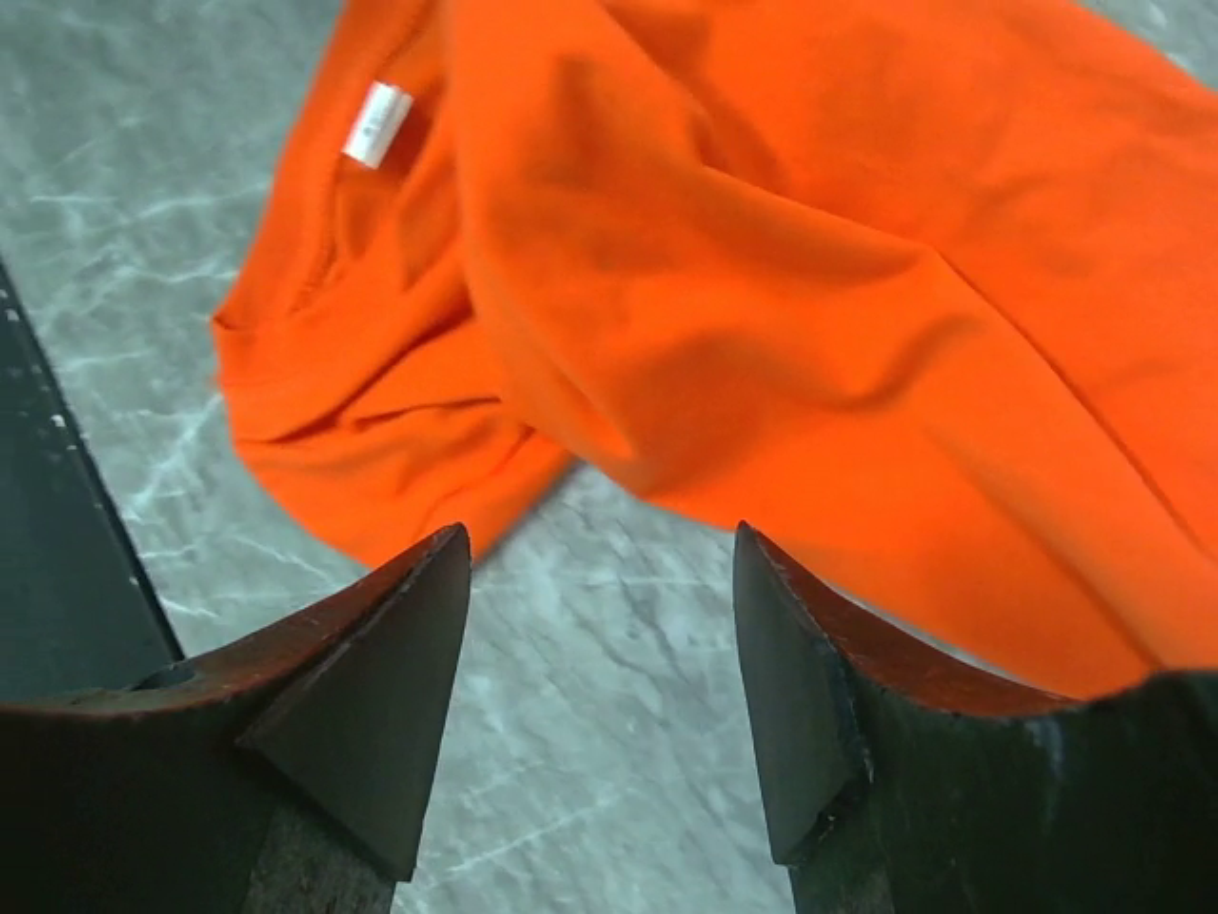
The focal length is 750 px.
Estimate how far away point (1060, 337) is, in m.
0.189
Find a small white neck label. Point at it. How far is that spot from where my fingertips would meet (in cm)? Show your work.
Where the fingertips would meet: pixel (596, 546), depth ≈ 14.9 cm
Small white neck label: pixel (387, 105), depth ≈ 23.2 cm
Forward = object depth − fingertip depth = 23.2 − 14.9 = 8.3 cm
Right of the fingertips ≈ -6.9 cm
Down from the fingertips ≈ -12.7 cm
Distance = √(forward² + right² + down²) = √(8.3² + (-6.9)² + (-12.7)²) = 16.7 cm
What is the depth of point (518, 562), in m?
0.259
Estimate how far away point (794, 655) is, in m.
0.093
